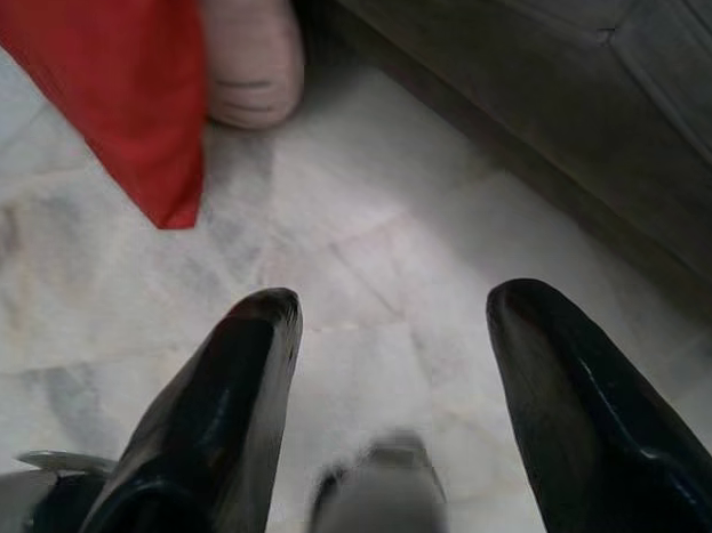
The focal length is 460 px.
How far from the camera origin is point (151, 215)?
72.6 cm

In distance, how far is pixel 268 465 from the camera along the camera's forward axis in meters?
0.075

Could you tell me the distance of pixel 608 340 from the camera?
0.074 meters

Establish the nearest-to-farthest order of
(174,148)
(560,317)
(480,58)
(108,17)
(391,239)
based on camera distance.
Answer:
(560,317), (480,58), (108,17), (174,148), (391,239)

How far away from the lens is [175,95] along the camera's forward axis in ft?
1.740

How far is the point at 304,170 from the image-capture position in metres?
0.765

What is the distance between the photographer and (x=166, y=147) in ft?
1.976

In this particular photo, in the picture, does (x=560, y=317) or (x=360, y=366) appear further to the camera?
(x=360, y=366)

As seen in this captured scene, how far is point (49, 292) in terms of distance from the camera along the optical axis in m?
0.770

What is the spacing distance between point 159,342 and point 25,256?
30.0 cm

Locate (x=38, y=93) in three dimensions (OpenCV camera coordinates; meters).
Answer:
(-0.586, -0.321, 0.851)

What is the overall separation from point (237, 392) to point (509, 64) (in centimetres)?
37.6

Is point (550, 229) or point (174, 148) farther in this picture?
point (550, 229)

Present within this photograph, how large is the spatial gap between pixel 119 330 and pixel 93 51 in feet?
1.405

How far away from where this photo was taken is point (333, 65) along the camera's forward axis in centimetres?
82.1

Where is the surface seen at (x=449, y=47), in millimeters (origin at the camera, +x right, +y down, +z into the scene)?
(82, -193, 403)

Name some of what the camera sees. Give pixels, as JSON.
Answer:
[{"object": "pinkish cushion", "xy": [250, 59]}]

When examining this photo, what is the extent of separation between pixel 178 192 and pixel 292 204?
17.2 centimetres
